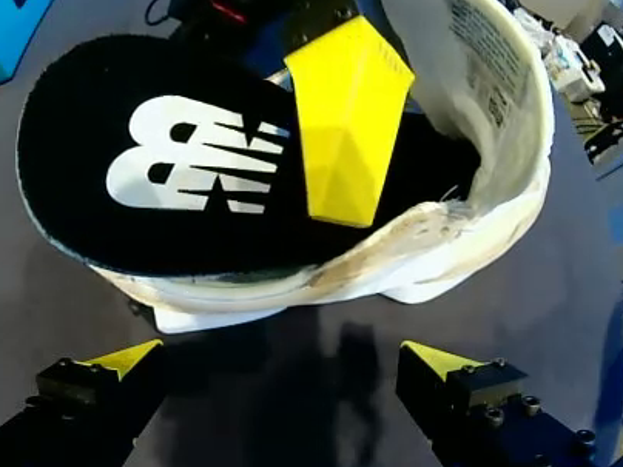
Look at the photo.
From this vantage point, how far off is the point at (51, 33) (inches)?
8.8
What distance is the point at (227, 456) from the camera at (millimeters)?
160
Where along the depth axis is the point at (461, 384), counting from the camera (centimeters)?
6.9
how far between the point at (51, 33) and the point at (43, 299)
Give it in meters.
0.299
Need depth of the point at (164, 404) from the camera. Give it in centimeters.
16.3
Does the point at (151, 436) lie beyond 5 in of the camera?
Yes
